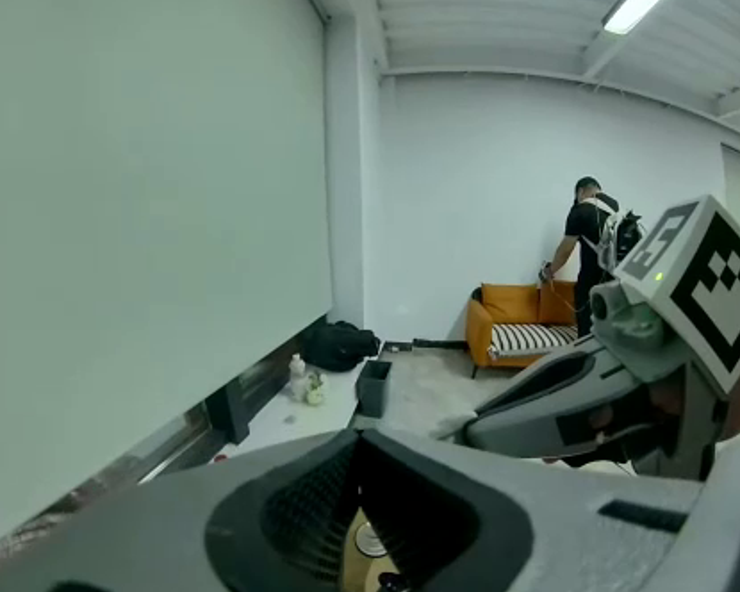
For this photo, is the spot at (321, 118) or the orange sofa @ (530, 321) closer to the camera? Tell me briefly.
The spot at (321, 118).
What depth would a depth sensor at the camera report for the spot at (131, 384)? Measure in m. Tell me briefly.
I'd estimate 0.45 m.
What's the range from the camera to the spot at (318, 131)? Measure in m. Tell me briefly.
The spot at (318, 131) sits about 1.41 m away.
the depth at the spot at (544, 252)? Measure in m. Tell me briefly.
It's about 2.49 m away.
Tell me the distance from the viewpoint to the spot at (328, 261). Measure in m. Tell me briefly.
Maybe 1.66 m.
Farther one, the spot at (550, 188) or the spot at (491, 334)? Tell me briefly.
I think the spot at (550, 188).
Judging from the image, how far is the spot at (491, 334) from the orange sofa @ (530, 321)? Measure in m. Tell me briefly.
Around 0.62 m.
